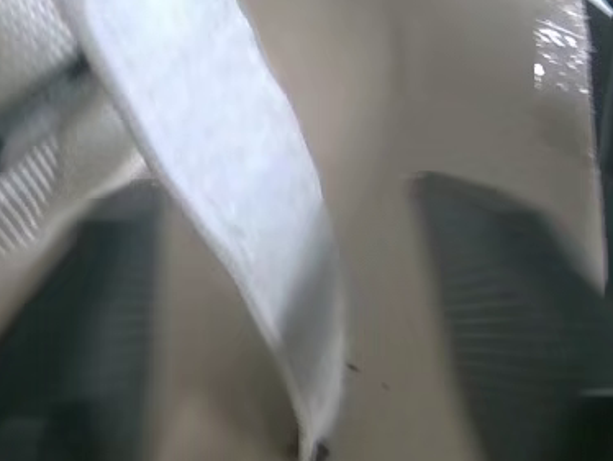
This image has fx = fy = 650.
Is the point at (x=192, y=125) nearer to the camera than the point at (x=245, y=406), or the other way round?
I'd say the point at (x=192, y=125).
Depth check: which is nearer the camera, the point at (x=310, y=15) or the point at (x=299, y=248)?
The point at (x=299, y=248), I think.
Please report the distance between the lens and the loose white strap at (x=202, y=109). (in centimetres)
Around 7.6 cm.
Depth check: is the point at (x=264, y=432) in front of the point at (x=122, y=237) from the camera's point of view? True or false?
False.
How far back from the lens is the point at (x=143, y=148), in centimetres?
Its depth is about 6.9 cm.
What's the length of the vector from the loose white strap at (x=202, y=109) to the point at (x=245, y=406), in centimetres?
The distance is about 6.4 cm.
